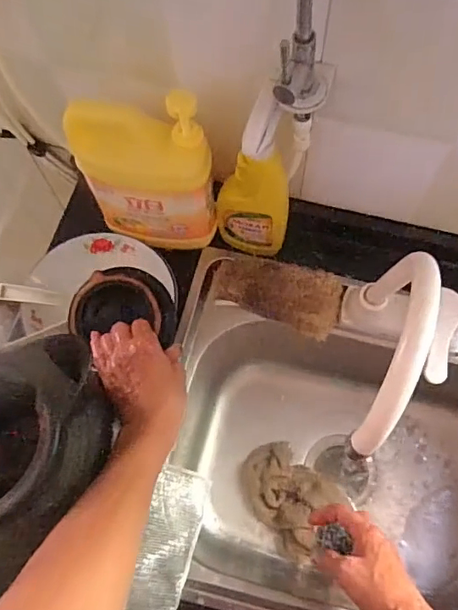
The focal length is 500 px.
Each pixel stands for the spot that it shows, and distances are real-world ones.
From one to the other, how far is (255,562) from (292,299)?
1.256ft

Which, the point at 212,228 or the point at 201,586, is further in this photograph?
the point at 212,228

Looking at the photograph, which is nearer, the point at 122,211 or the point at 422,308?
the point at 422,308

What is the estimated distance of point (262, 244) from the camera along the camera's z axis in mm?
643

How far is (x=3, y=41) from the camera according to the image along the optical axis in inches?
21.41

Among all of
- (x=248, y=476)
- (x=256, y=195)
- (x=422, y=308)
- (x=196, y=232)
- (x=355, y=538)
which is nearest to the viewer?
(x=422, y=308)

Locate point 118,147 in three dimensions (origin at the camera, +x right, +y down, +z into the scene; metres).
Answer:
(-0.113, -0.161, 0.527)

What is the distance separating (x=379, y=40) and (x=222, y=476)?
1.978 feet

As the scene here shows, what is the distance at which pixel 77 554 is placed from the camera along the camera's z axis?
0.358 metres

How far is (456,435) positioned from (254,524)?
0.340m

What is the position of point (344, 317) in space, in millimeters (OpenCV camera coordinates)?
(148, 16, 628)

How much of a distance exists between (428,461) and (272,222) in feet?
1.487

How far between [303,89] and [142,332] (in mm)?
281

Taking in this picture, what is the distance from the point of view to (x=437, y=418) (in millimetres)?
768

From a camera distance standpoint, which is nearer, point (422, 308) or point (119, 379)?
point (422, 308)

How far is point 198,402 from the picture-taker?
746mm

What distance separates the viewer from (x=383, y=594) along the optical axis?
16.69 inches

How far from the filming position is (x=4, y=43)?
1.792 feet

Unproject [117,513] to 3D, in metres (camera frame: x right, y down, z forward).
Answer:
(-0.086, 0.161, 0.391)

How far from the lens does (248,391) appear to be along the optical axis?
757 mm

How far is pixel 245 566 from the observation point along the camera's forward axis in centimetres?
69.9

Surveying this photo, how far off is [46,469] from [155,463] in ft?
0.286

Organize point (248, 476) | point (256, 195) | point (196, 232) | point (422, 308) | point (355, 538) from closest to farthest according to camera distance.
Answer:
point (422, 308) < point (355, 538) < point (256, 195) < point (196, 232) < point (248, 476)
